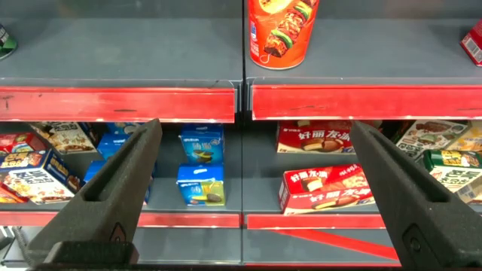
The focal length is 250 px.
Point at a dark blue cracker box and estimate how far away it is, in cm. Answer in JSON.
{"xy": [201, 136], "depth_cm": 57.6}
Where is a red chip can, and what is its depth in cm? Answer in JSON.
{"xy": [282, 18], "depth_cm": 24.3}
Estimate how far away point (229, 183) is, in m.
0.658
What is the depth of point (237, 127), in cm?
76.3
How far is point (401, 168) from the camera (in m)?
0.093
